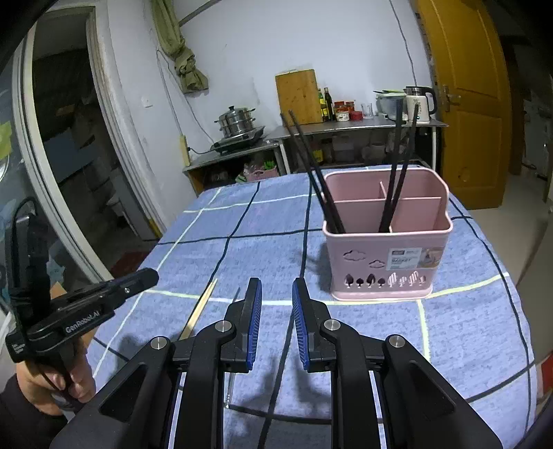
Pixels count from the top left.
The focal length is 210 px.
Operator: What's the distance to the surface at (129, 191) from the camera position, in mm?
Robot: 1578 mm
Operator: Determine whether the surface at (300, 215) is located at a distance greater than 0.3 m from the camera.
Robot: Yes
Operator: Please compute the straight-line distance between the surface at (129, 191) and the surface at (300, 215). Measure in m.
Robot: 1.800 m
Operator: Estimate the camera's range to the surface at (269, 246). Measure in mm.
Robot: 394 mm
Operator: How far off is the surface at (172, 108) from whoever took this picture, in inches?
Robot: 49.3 in
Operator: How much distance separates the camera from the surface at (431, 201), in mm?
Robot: 193 mm
